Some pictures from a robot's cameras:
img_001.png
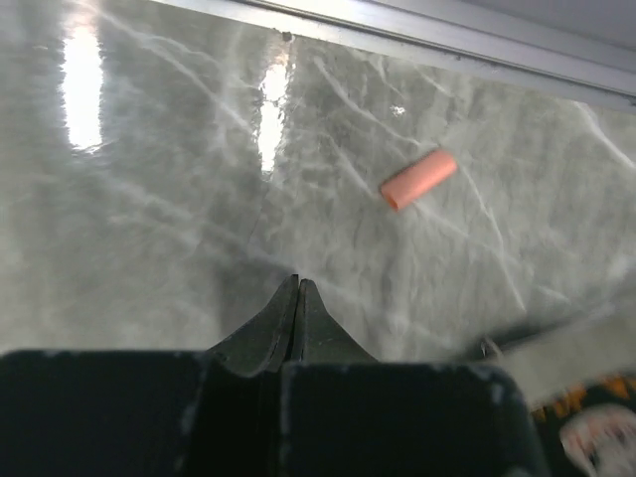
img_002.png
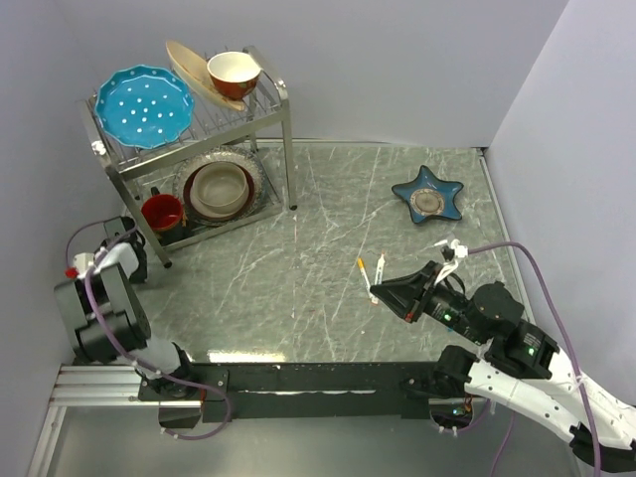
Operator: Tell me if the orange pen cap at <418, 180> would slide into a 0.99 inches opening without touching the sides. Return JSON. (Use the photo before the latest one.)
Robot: {"answer": true}
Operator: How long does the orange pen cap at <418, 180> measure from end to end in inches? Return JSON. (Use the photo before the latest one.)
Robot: {"answer_in": 1.3}
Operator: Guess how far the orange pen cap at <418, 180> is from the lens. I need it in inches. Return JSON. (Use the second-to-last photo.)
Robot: {"answer_in": 6.3}
